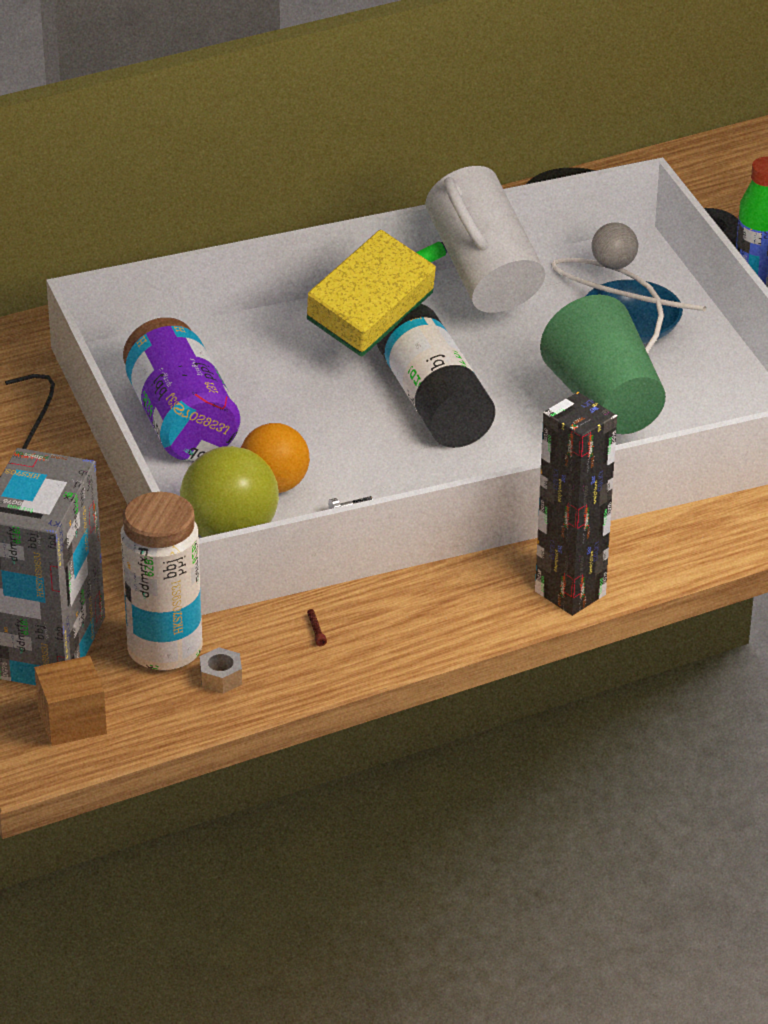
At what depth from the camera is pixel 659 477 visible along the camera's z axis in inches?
106.38

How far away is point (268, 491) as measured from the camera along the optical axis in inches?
104.06

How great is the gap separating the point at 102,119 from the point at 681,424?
600mm

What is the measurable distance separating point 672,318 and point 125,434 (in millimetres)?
545

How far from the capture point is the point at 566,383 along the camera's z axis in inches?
107.56

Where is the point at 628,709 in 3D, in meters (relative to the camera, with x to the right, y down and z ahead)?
(0.280, 0.226, 3.675)

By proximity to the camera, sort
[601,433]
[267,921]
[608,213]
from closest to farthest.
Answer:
[601,433]
[608,213]
[267,921]

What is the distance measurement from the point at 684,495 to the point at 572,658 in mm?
936

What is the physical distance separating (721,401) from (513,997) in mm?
792

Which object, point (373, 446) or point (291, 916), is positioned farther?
point (291, 916)

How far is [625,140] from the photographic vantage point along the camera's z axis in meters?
3.22

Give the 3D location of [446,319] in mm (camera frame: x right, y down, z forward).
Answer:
(57, -176, 2935)

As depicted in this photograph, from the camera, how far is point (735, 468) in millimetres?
2727

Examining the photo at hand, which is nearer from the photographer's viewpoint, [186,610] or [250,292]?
[186,610]

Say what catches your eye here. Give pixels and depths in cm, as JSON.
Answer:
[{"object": "nut", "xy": [221, 677], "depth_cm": 252.9}, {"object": "box", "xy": [575, 502], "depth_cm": 254.3}]

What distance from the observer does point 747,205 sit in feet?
9.53

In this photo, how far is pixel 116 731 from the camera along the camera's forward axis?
8.217 ft

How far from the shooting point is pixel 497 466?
276.5 cm
